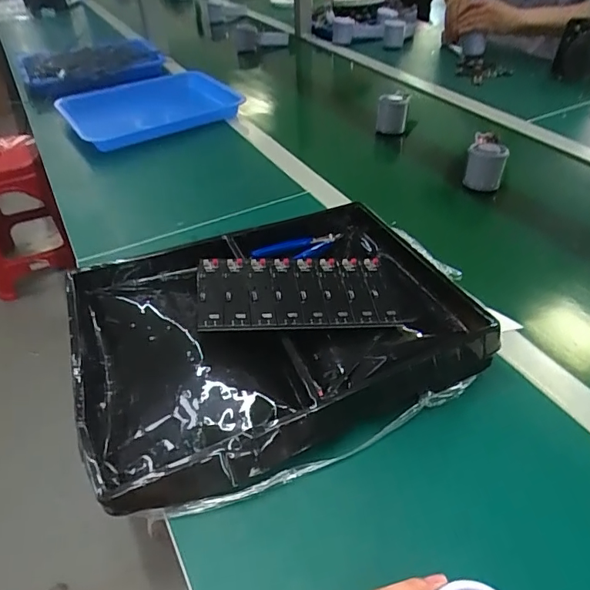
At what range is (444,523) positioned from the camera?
362 mm

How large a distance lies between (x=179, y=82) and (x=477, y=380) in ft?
3.26

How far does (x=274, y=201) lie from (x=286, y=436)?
1.394ft

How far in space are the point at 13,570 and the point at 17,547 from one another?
7.8cm

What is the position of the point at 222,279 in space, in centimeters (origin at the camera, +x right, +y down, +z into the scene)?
(-7.5, -1.6, 49.3)

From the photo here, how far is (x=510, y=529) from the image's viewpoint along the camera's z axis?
1.173ft

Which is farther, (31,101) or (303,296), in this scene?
(31,101)

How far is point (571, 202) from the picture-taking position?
3.355 ft

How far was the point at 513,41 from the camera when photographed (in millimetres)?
1264

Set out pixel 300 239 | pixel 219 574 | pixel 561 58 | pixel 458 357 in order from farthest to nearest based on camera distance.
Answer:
pixel 561 58
pixel 300 239
pixel 458 357
pixel 219 574

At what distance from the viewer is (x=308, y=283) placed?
0.50 m

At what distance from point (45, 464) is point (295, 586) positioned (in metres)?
1.81

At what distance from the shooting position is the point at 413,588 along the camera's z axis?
0.953 ft

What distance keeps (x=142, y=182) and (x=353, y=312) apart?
481mm

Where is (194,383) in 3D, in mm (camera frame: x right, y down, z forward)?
(-91, 81, 432)

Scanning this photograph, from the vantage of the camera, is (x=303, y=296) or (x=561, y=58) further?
(x=561, y=58)

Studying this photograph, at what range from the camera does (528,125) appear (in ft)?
3.02

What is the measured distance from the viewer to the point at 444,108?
39.98 inches

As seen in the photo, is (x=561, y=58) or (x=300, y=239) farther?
(x=561, y=58)

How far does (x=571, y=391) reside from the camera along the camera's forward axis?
0.46m

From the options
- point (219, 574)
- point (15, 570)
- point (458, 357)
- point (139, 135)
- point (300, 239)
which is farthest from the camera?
point (15, 570)

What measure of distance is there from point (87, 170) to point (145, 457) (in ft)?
2.02

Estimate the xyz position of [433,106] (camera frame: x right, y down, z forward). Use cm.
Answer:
(29.3, -39.8, 100.8)
